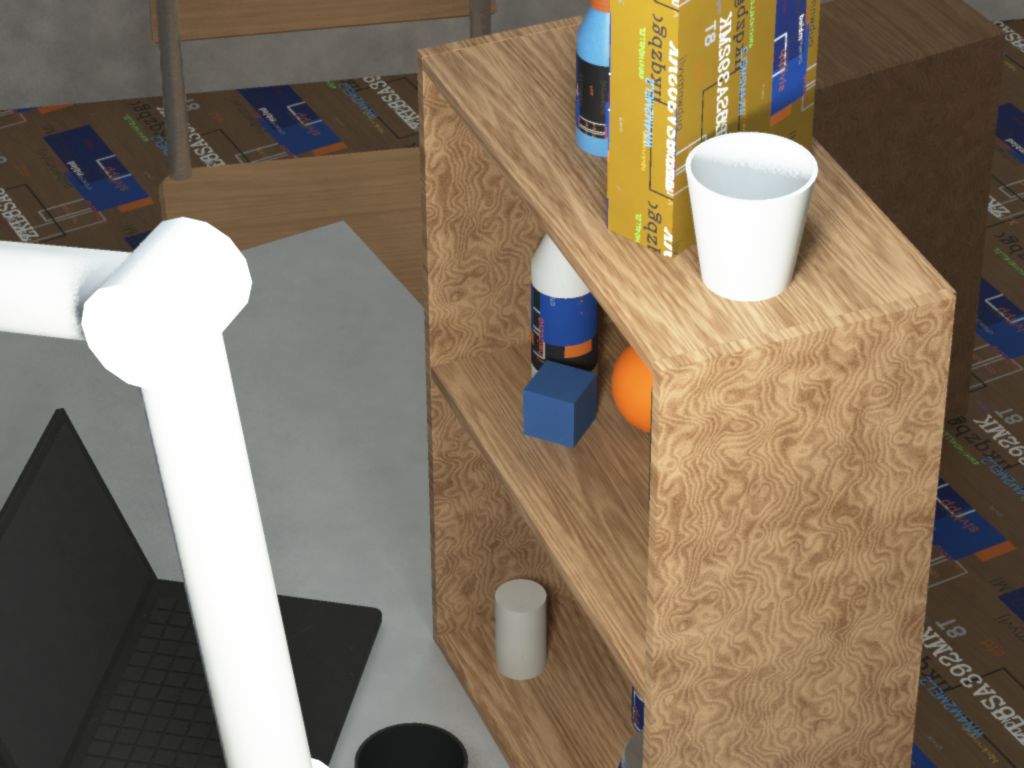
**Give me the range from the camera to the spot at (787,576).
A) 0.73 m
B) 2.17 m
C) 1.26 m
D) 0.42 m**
B

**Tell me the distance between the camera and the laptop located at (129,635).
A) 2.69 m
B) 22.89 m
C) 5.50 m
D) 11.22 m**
A

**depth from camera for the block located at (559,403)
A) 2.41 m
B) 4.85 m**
A

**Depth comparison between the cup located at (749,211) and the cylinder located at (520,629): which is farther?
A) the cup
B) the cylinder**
B

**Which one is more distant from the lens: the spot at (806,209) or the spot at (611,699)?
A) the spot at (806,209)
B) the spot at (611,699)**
B

